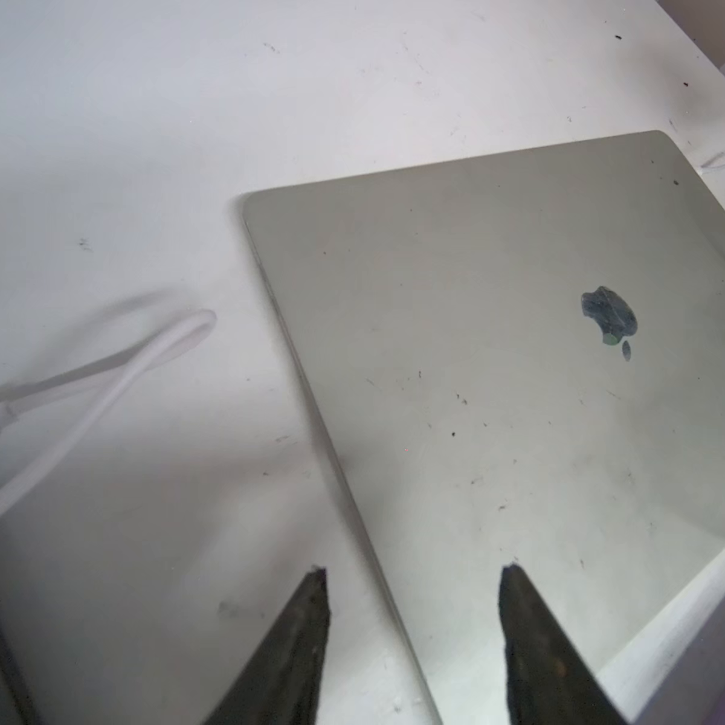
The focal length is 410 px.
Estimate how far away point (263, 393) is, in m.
0.154
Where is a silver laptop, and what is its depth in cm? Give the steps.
Pixel: (567, 411)
Opposite edges: (490, 156), (669, 599)
Size in the image = √((669 - 490)² + (599 - 156)²) = 478 px
True size ≈ 21.2 cm
Depth = focal length × true size / size in the image = 410 × 21.2 / 478 = 18.2 cm
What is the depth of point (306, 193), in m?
0.183
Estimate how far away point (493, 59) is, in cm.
28.8
